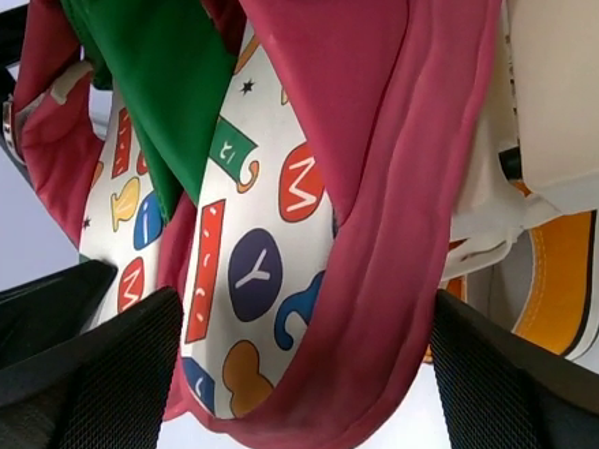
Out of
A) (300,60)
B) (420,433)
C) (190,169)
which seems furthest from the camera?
(420,433)

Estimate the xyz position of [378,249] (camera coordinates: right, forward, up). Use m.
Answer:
(0.019, 0.129, -0.006)

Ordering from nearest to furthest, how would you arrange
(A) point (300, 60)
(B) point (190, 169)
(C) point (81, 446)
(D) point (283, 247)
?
1. (C) point (81, 446)
2. (A) point (300, 60)
3. (D) point (283, 247)
4. (B) point (190, 169)

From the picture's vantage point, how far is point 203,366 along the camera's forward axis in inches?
6.14

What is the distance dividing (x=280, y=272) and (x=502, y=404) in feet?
0.22

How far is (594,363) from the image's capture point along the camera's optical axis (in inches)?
12.67

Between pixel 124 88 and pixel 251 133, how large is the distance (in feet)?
0.15

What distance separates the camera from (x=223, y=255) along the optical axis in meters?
0.16

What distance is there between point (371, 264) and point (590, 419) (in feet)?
0.22

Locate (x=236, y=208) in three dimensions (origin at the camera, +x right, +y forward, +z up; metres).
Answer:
(-0.019, 0.163, 0.005)

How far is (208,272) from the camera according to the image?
6.54 inches

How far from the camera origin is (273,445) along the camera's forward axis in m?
0.14

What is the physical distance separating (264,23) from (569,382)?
3.63 inches

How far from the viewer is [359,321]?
127 millimetres

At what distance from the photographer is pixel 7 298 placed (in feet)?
0.68

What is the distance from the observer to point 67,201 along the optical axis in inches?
9.49

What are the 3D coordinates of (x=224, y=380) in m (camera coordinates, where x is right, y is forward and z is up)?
(-0.021, 0.146, -0.043)

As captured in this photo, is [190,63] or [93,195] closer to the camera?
[190,63]

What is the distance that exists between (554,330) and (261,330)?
7.83 inches

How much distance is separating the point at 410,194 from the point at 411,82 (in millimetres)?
28

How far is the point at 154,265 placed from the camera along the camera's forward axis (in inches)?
7.59

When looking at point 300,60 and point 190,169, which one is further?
point 190,169

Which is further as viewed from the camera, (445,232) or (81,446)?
(445,232)
